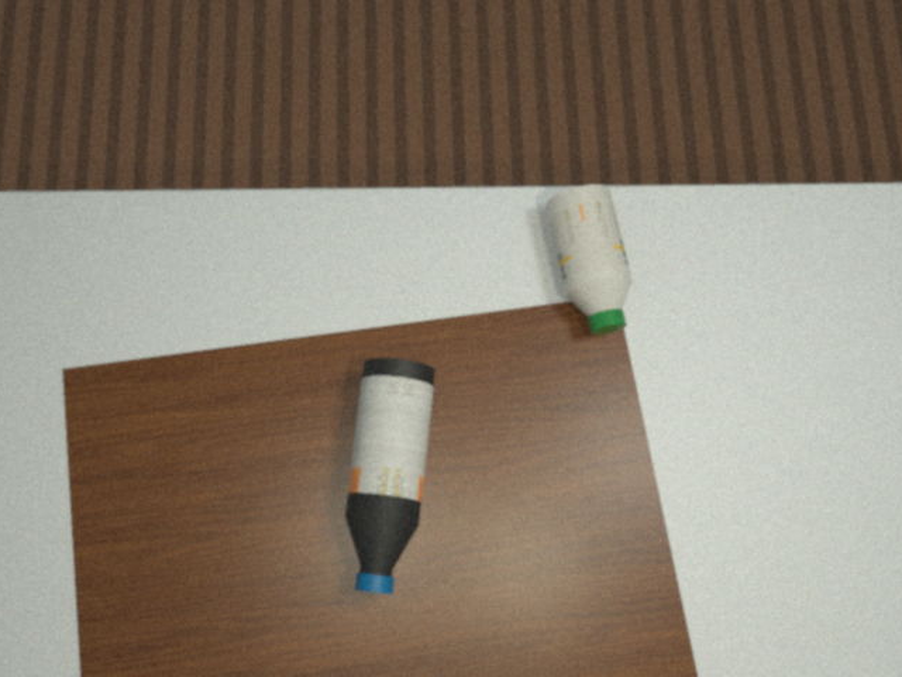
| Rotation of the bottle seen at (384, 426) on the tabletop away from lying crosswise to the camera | 84 deg |
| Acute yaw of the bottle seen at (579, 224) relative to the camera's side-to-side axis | 79 deg |
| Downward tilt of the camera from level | 75 deg |
